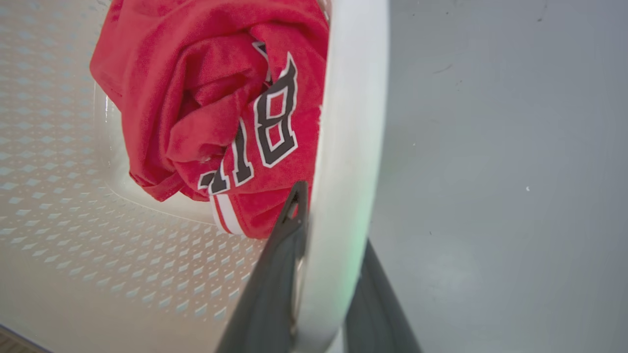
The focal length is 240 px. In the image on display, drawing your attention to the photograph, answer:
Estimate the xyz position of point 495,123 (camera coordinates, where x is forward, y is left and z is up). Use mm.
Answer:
(224, -172, 47)

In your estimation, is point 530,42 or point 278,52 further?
point 530,42

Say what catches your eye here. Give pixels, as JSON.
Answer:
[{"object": "bar", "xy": [348, 147]}]

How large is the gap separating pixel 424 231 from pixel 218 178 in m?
0.20

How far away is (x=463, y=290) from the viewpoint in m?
0.24

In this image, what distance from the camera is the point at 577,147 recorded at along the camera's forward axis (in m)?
0.21

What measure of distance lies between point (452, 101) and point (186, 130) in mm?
230

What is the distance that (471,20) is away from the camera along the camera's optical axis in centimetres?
21.6

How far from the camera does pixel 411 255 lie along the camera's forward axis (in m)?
0.25

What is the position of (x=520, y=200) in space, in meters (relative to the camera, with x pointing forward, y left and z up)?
(0.230, -0.202, -0.026)

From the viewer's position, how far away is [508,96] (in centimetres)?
21.9

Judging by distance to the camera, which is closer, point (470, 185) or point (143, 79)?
point (143, 79)

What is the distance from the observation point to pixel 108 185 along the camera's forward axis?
0.27 meters

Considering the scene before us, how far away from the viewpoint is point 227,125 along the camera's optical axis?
14.9cm

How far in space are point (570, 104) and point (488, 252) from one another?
156 mm

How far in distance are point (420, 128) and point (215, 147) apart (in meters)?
0.19

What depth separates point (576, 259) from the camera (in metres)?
0.22
